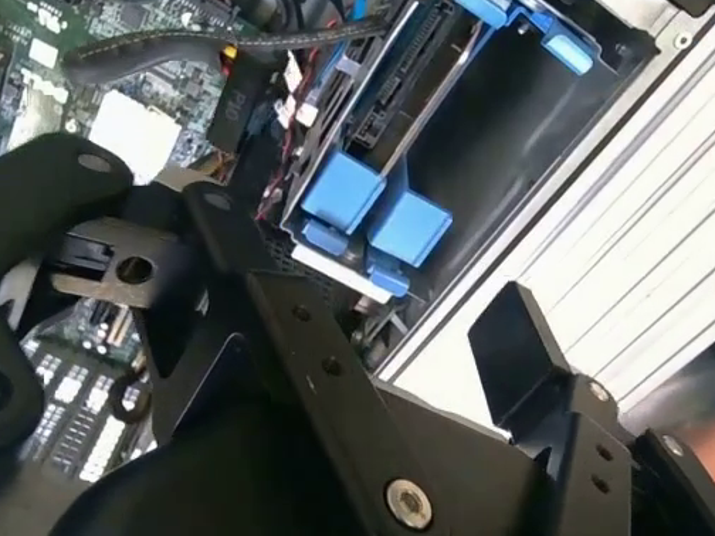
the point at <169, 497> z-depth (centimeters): 6
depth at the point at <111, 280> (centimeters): 11
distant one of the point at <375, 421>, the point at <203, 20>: point at <203, 20>
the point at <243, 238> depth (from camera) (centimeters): 10
